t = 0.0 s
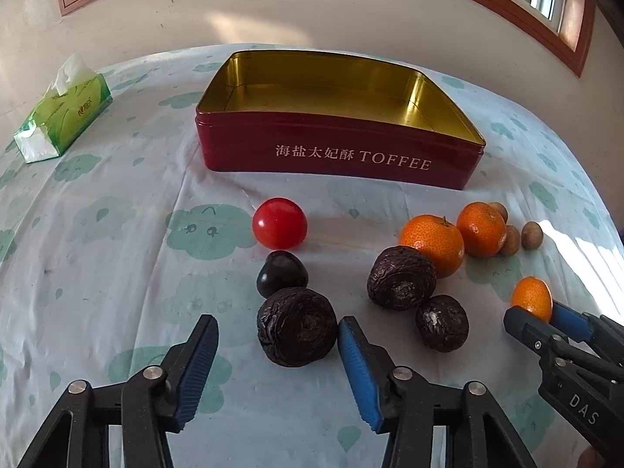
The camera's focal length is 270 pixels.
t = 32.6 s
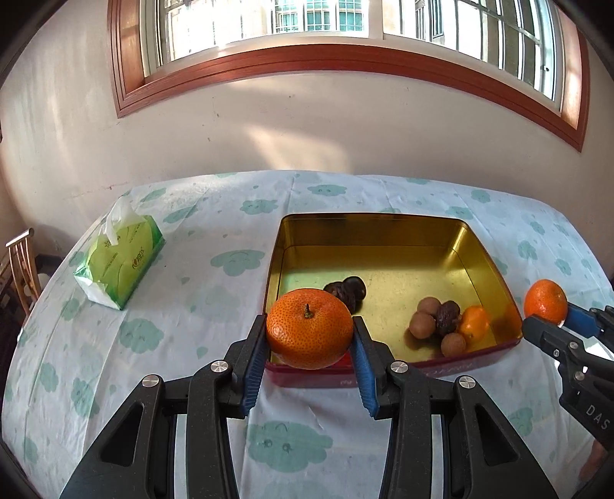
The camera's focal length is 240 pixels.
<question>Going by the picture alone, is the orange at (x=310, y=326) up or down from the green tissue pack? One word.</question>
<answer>down</answer>
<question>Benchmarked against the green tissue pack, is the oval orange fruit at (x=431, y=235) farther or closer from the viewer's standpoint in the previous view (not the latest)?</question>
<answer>closer</answer>
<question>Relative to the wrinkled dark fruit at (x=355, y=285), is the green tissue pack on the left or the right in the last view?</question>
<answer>left</answer>
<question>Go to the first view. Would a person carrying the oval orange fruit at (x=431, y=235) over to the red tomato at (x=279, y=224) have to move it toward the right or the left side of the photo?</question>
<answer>left</answer>
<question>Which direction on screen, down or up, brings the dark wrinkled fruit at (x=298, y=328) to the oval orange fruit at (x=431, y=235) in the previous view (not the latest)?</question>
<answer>up</answer>
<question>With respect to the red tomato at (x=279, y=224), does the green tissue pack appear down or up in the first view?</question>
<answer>up</answer>
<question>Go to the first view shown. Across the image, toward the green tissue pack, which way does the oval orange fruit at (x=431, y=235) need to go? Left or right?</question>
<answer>left</answer>
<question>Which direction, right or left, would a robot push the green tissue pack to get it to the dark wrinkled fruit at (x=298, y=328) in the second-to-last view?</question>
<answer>right</answer>
